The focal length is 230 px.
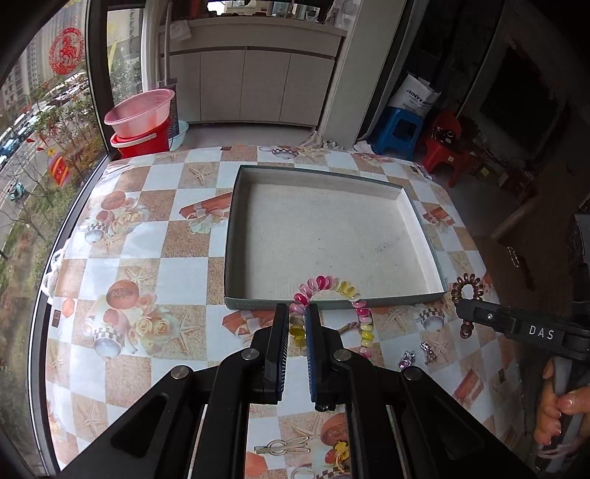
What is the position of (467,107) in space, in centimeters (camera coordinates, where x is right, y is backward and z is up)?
(172.1, -145.8, 147.1)

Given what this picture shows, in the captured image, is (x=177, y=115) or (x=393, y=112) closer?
(x=177, y=115)

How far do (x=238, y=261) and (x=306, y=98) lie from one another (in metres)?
1.515

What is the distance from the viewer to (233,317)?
0.776 ft

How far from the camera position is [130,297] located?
219 millimetres

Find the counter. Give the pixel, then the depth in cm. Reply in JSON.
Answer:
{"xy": [148, 221], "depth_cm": 28.0}

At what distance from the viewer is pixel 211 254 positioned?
0.273 metres

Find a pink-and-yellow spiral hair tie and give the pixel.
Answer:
[332, 294]

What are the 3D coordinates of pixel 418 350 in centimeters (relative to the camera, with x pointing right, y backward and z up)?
(15.9, -24.9, -12.9)

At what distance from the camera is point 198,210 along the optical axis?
306mm

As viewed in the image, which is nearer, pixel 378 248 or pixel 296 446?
pixel 296 446

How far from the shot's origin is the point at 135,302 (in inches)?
8.52

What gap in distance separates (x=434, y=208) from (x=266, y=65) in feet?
4.465

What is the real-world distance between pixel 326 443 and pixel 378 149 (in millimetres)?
1828

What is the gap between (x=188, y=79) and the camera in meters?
1.044

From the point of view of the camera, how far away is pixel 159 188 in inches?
12.20

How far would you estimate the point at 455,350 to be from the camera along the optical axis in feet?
0.833

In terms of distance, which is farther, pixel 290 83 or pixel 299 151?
pixel 290 83

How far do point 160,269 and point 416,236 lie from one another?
1.253 feet
